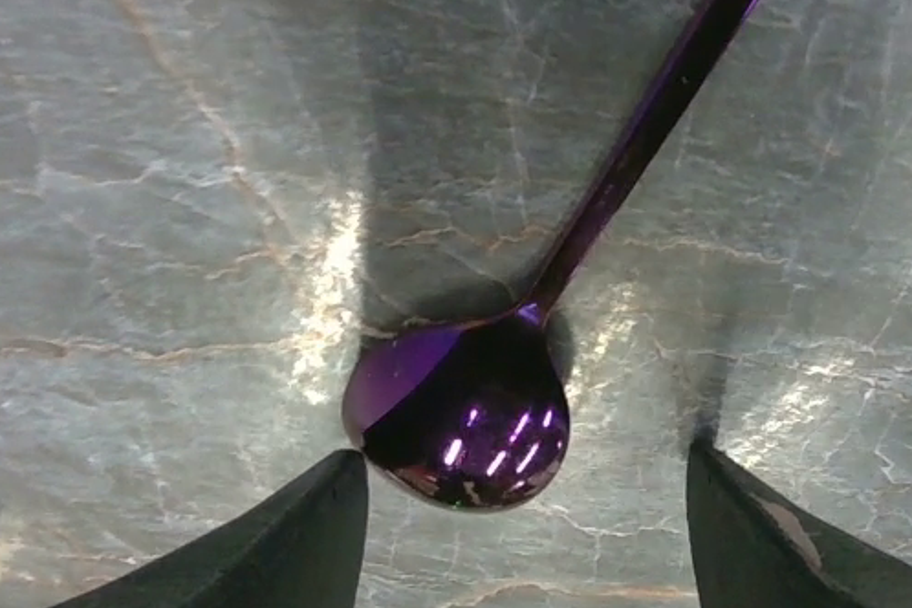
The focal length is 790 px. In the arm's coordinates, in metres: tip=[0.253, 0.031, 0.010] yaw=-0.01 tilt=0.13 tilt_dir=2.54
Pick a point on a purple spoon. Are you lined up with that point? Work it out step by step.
Purple spoon: at (455, 394)
Going straight down, the gripper lands at: (524, 463)
Gap right in the picture ≈ -0.009 m
Gap up in the picture ≈ 0.026 m
Picture right, in the arm's axes = (cos(yaw), sin(yaw)) = (cos(-0.01), sin(-0.01)) = (1.000, -0.010)
Picture up, in the arm's axes = (-sin(yaw), cos(yaw)) = (0.010, 1.000)
Move = gap right × picture right + gap up × picture up = -0.009 × (1.000, -0.010) + 0.026 × (0.010, 1.000) = (-0.009, 0.026) m
Target = tip + move = (0.253, 0.031) + (-0.009, 0.026) = (0.244, 0.057) m
Length of the move = √((-0.009)² + 0.026²) = 0.028 m
Lined up (within 0.02 m)? 0.028 ≥ 0.02, so no
